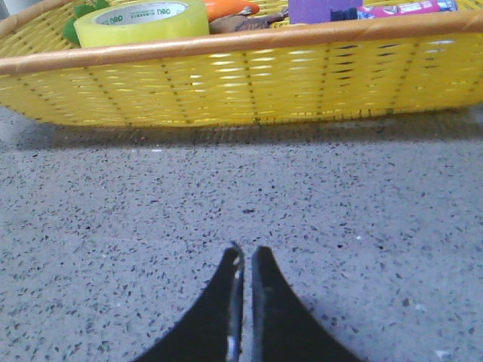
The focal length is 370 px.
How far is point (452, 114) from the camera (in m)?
0.247
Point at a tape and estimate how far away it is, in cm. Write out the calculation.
Location: (148, 23)
Endpoints: (76, 28), (206, 14)
Apparent size = sqrt((206 - 76)^2 + (28 - 14)^2) = 131 px
Actual size: about 10.6 cm
Distance from the camera = focal length * actual size / apparent size = 370 * 10.6 / 131 = 29.9 cm
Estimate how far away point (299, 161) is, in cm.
22.5
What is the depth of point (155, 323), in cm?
15.0
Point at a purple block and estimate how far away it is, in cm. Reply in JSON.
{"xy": [307, 14], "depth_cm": 31.7}
